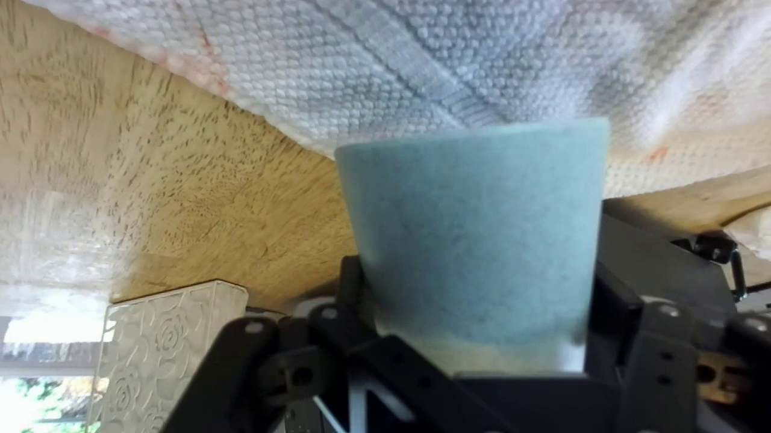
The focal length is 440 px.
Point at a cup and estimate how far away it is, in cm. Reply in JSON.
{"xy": [482, 234], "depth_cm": 11.6}
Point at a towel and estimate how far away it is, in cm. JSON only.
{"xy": [421, 67], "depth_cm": 17.1}
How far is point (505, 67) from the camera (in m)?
0.171
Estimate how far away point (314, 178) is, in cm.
25.4
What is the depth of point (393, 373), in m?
0.087
